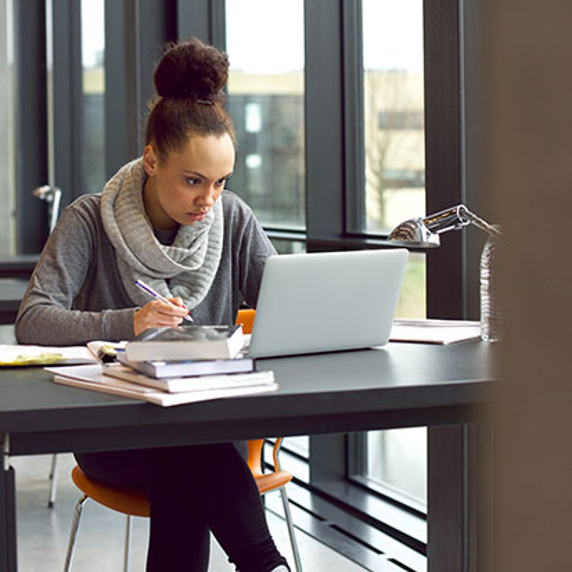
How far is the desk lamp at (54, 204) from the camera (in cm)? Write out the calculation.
Edge pixels: (35, 188), (53, 230)
Real size ≈ 19.5 cm
Size in pixels = sqrt((53 - 35)^2 + (230 - 188)^2) = 46 px
Focal length ≈ 1690 px
Distance = focal length * real size / size in pixels = 1690 * 19.5 / 46 = 716.4 cm
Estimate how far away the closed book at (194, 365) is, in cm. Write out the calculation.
Edge pixels: (118, 362), (254, 367)
Real size ≈ 25.6 cm
Size in pixels = sqrt((254 - 118)^2 + (367 - 362)^2) = 136 px
Distance = focal length * real size / size in pixels = 1690 * 25.6 / 136 = 318.1 cm
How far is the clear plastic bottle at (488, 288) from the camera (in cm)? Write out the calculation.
Edge pixels: (487, 239), (488, 341)
Real size ≈ 23.1 cm
Size in pixels = sqrt((488 - 487)^2 + (341 - 239)^2) = 102 px
Distance = focal length * real size / size in pixels = 1690 * 23.1 / 102 = 382.7 cm
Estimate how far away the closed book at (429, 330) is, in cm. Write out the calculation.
Edge pixels: (391, 330), (480, 333)
Real size ≈ 21.1 cm
Size in pixels = sqrt((480 - 391)^2 + (333 - 330)^2) = 89 px
Distance = focal length * real size / size in pixels = 1690 * 21.1 / 89 = 400.7 cm
